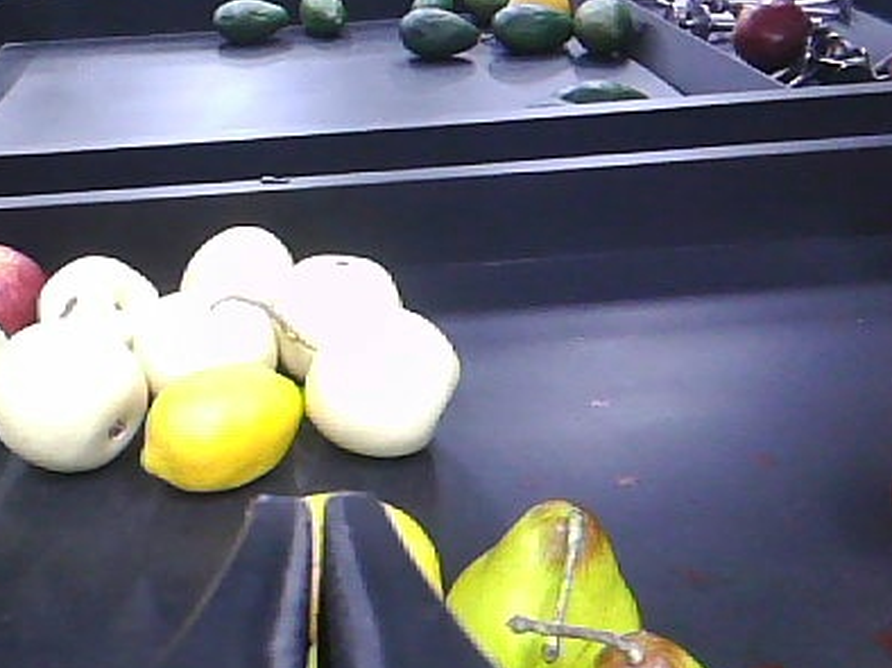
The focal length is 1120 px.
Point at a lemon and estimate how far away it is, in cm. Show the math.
Position in the image: (225, 424)
Edges: (146, 426), (297, 426)
Apparent span = 297 - 146 = 151 px
Physical span ≈ 8.1 cm
Depth = focal length × physical span / apparent span = 1120 × 8.1 / 151 = 60.1 cm
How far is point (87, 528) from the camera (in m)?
0.584
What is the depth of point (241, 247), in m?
0.724
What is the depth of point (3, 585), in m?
0.547
